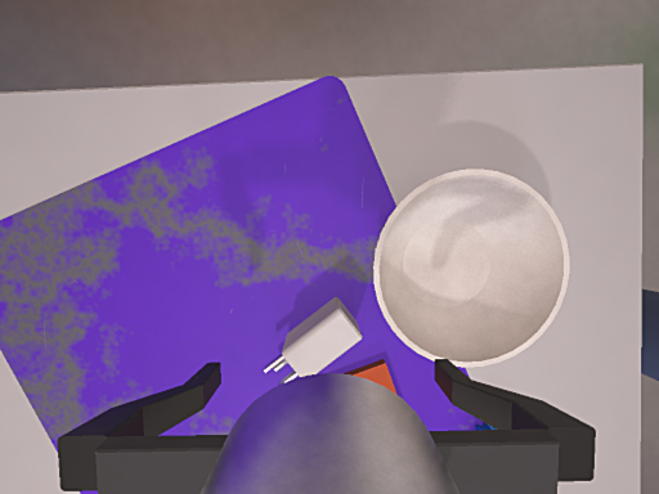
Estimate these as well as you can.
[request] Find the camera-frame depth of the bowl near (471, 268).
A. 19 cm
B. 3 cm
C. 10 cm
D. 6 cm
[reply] A.
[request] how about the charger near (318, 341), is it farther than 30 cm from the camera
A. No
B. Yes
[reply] A.
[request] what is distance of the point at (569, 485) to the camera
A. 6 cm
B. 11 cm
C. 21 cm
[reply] C.
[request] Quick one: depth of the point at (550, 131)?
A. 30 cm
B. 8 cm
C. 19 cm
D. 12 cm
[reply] C.
